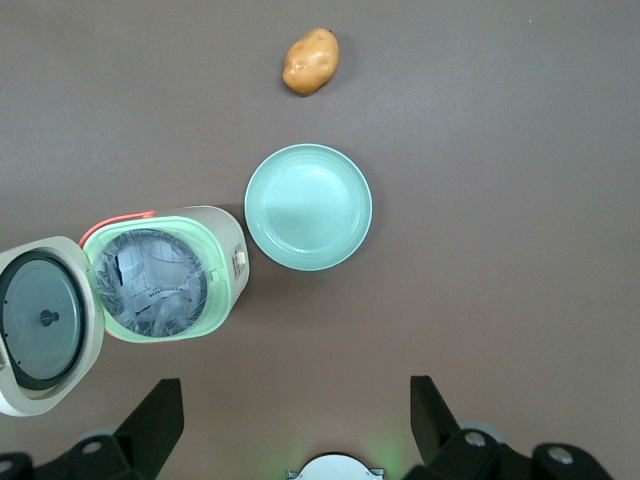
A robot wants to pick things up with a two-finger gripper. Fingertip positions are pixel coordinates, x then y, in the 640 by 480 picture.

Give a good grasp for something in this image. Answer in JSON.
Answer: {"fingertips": [[294, 38], [329, 89]]}

